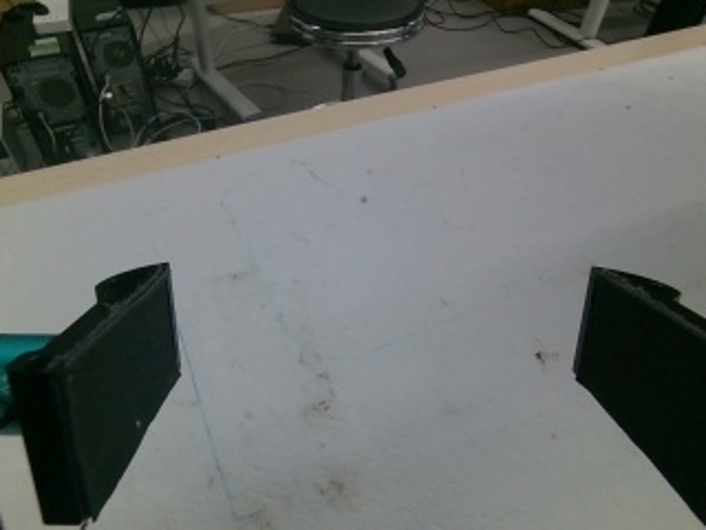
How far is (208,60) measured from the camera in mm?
1607

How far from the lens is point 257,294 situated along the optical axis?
269 millimetres

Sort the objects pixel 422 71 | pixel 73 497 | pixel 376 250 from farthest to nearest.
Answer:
pixel 422 71 → pixel 376 250 → pixel 73 497

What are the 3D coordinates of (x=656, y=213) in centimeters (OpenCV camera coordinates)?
(20.7, -3.5, 33.6)

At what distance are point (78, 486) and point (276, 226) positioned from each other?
255mm

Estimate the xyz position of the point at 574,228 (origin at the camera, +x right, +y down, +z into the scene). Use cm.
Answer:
(14.5, -2.4, 32.0)

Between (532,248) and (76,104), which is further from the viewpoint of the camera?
(76,104)

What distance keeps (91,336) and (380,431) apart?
6.81 inches

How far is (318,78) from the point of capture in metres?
1.791

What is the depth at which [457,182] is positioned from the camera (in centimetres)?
35.1

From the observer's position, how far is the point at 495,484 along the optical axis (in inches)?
8.02

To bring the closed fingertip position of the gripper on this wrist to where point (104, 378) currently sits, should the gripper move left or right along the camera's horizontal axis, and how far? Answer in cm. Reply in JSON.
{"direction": "left", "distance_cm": 4.0}

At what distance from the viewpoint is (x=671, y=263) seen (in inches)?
11.86

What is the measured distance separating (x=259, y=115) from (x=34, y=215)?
4.144 feet

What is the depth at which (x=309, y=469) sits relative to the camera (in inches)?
7.99

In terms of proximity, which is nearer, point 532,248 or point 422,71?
point 532,248

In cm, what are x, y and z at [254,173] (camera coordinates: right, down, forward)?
(-7.3, -6.8, 34.9)

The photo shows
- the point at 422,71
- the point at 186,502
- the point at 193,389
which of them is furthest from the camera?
the point at 422,71

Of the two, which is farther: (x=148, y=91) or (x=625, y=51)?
(x=148, y=91)

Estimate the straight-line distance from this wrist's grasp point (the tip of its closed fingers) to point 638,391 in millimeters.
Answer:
55

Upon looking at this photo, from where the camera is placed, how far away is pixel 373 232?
12.20 inches

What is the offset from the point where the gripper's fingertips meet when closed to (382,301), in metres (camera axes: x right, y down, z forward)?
(0.012, 0.014, 0.157)

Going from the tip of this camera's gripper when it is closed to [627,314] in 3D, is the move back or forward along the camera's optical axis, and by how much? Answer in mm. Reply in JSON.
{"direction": "back", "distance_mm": 29}

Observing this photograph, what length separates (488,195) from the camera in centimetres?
34.2

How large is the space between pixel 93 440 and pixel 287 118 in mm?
404

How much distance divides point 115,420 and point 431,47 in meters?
2.206

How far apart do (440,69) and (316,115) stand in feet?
5.321
